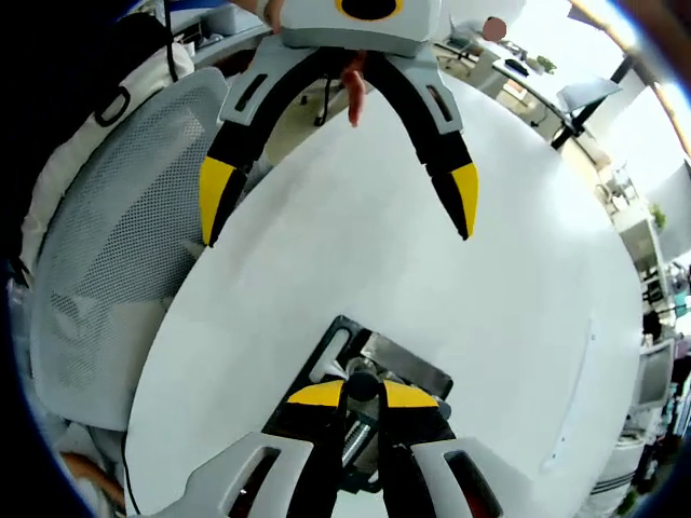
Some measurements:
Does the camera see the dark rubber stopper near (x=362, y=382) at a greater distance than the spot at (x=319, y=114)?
No
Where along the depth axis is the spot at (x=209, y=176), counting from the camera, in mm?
Approximately 96 millimetres
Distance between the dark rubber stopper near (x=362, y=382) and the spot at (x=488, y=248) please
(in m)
Approximately 0.235 metres
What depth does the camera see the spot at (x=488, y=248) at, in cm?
Approximately 25.6 centimetres
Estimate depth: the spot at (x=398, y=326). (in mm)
Approximately 216 millimetres
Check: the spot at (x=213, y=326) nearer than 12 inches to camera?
Yes
